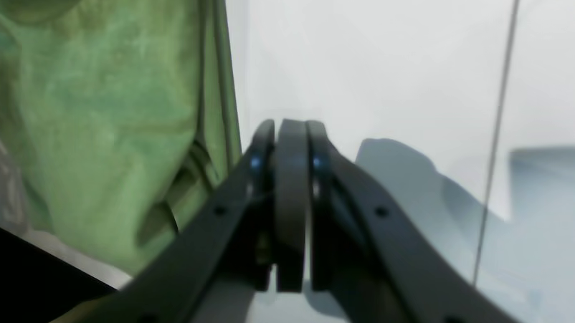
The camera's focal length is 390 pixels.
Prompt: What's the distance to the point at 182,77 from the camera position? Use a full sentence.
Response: In this image, the depth of the point at 182,77 is roughly 21.1 cm.

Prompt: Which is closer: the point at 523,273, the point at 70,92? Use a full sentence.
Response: Of the point at 70,92 and the point at 523,273, the one nearer the lens is the point at 523,273.

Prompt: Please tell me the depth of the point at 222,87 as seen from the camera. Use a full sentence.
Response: The range from the camera to the point at 222,87 is 21.1 cm.

